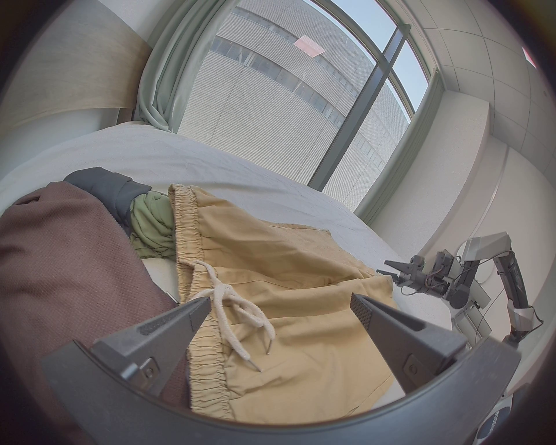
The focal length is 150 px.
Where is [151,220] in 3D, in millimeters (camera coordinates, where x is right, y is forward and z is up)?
(-158, 155, 4)

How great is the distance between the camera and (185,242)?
0.15 m

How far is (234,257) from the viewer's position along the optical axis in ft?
0.58

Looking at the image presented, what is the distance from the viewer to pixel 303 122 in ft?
3.73

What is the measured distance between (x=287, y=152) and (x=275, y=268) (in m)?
1.27

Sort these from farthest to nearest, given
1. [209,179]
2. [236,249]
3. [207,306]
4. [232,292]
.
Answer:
[209,179], [236,249], [232,292], [207,306]

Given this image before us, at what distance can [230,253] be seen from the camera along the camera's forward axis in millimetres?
175

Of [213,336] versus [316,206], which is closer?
[213,336]

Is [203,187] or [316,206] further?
[316,206]

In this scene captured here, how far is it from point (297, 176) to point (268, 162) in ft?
1.11

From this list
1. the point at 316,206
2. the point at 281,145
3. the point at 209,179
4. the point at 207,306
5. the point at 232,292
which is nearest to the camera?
the point at 207,306

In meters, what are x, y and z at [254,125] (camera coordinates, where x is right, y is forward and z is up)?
(-0.173, 1.024, 0.749)

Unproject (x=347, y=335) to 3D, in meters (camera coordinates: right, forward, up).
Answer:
(0.103, 0.175, -0.165)

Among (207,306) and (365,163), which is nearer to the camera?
(207,306)

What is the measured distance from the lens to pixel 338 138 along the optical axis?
1283 millimetres

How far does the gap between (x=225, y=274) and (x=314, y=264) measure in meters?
0.12

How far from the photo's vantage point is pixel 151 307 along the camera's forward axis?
9.3 cm

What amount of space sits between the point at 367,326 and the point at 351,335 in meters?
0.17

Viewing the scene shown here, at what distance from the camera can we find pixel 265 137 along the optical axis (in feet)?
3.63

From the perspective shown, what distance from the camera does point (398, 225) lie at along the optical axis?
1615mm

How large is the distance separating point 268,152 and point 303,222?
0.94 m

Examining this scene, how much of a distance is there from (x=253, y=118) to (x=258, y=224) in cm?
113.2

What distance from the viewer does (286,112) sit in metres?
1.04
